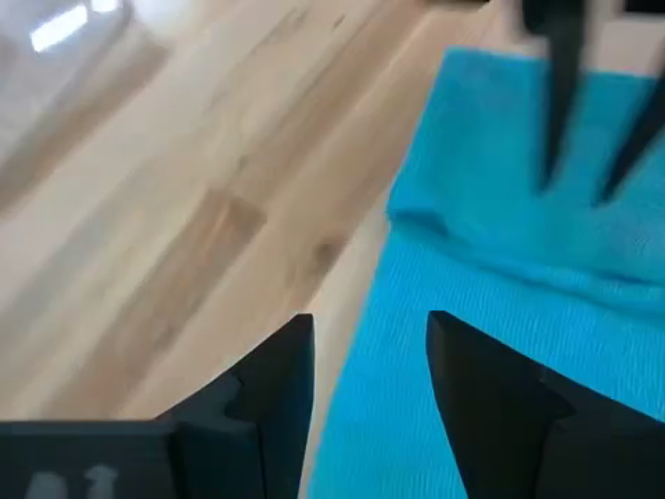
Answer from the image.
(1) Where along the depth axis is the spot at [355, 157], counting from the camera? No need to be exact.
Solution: 25 cm
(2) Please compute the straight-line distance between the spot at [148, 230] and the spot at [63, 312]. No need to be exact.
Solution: 6 cm
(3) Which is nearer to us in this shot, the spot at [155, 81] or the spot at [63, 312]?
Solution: the spot at [63, 312]
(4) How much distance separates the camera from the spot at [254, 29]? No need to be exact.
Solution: 31 cm
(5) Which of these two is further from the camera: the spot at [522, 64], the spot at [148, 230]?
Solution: the spot at [522, 64]
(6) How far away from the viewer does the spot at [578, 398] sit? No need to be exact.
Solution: 6 cm
